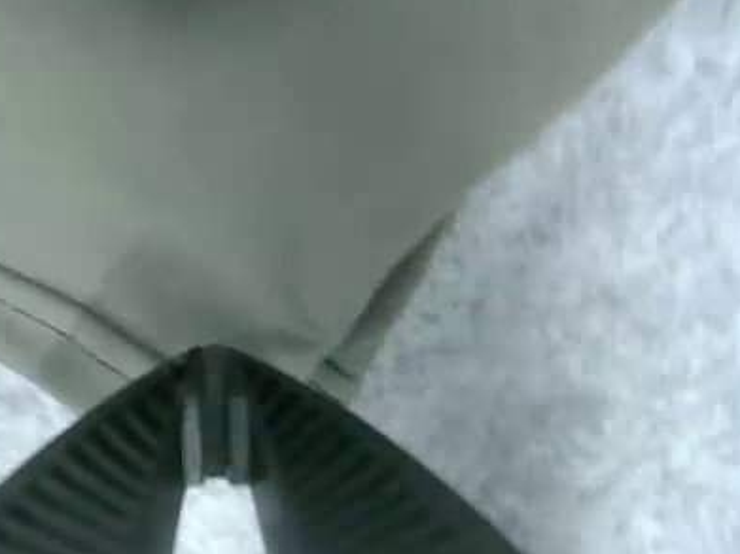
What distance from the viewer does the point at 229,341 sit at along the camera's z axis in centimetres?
19.7

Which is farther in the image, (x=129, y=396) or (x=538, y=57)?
(x=538, y=57)

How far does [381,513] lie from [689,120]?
0.13 metres

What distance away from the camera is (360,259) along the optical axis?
0.19 metres

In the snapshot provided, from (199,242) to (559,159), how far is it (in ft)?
0.26

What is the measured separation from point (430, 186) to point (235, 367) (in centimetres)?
7.5

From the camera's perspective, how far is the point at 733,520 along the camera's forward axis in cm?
24.5

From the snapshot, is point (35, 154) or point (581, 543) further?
point (581, 543)

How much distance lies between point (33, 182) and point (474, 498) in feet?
0.45

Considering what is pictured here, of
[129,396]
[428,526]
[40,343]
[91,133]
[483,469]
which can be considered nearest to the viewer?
[428,526]

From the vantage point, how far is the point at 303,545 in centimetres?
9.4

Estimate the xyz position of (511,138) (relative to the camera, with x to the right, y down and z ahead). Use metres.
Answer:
(0.030, -0.029, 0.183)

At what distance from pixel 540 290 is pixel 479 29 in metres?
0.07

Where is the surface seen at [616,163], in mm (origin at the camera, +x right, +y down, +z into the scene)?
(53, -25, 191)

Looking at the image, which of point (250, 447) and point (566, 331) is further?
point (566, 331)

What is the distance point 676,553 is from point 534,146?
127 millimetres

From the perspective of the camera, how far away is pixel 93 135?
0.17m

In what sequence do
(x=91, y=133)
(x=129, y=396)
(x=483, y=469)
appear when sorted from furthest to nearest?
(x=483, y=469)
(x=91, y=133)
(x=129, y=396)

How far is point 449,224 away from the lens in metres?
0.19

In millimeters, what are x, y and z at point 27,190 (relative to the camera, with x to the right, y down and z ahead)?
(-72, -18, 172)

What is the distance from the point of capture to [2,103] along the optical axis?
0.529ft

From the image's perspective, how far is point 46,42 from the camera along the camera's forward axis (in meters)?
0.16

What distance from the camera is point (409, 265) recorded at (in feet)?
0.64
